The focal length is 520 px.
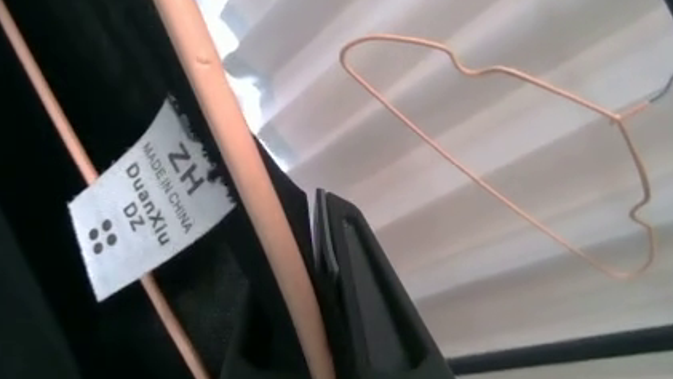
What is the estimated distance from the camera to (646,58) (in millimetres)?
859

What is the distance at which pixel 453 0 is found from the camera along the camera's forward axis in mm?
1081

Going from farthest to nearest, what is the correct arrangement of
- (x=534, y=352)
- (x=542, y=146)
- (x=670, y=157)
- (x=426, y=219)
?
(x=426, y=219), (x=542, y=146), (x=670, y=157), (x=534, y=352)

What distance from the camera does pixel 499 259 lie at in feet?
3.45

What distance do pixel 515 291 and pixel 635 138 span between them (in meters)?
0.34

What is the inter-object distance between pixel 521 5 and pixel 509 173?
0.30 metres

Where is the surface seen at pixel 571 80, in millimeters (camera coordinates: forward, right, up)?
(943, 395, 183)

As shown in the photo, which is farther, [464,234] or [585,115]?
[464,234]

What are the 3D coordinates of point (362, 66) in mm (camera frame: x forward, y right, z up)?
(1259, 56, 290)

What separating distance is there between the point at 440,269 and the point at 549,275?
0.24 m

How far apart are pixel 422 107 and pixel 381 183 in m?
0.21

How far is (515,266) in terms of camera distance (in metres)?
1.03

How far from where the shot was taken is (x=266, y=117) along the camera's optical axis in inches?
59.46

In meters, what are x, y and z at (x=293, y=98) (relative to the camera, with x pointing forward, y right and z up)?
(1.435, -0.122, 0.249)

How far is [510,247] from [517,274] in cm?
5.3

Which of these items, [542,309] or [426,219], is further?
[426,219]

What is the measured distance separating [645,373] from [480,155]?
0.47 m

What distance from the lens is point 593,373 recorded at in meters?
0.93

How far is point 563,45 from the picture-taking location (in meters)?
0.95

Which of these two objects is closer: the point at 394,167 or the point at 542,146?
the point at 542,146

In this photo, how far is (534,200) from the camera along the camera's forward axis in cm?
99.9

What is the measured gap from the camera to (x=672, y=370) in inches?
33.28

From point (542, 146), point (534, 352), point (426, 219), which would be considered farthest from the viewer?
point (426, 219)
